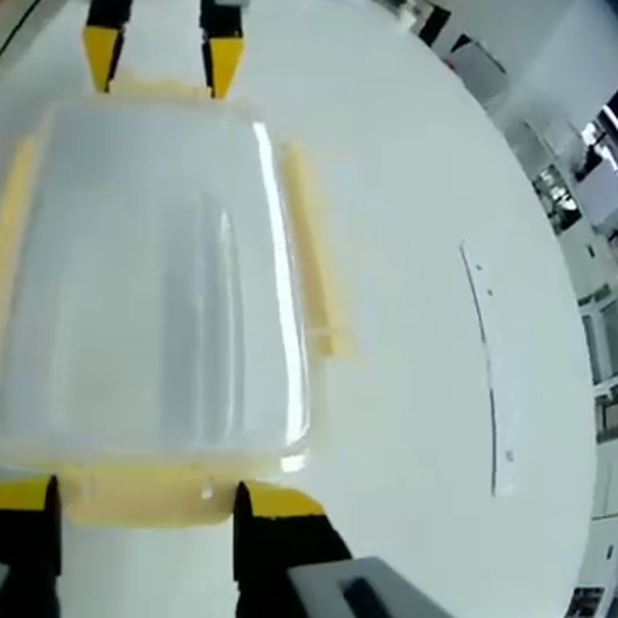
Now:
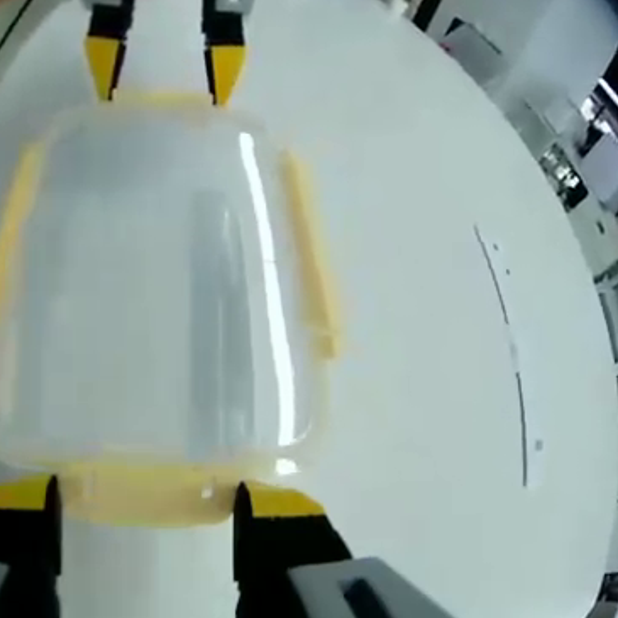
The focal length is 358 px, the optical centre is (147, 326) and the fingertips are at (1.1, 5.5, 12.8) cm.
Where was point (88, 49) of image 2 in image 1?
[86, 39]
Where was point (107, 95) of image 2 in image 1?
[104, 86]
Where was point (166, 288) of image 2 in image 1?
[160, 288]
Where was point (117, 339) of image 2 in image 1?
[113, 334]
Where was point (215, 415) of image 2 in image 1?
[214, 415]
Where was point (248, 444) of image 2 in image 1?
[246, 444]
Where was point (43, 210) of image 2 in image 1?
[42, 201]
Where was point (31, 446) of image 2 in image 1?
[29, 445]
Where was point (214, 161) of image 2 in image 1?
[211, 155]
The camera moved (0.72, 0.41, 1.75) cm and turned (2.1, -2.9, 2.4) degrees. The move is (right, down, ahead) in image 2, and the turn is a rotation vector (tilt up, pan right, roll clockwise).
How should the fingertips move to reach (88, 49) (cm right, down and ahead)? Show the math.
Match in image 1: (86, 39)
Lens distortion: too large to triangulate
Depth ~ 15.6 cm
Right of the camera ~ -3.4 cm
Down from the camera ~ -15.7 cm
From the fingertips = (right, down, depth) - fingertips = (-3.4, -15.7, 15.6) - (1.1, 5.5, 12.8) = (-4.5, -21.2, 2.8) cm
Between the fingers? no
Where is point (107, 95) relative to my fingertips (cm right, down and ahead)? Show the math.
Match in image 1: (104, 86)
Lens distortion: too large to triangulate
Depth ~ 17.8 cm
Right of the camera ~ -2.4 cm
Down from the camera ~ -13.6 cm
From the fingertips = (right, down, depth) - fingertips = (-2.4, -13.6, 17.8) - (1.1, 5.5, 12.8) = (-3.5, -19.1, 5.0) cm
Between the fingers? no
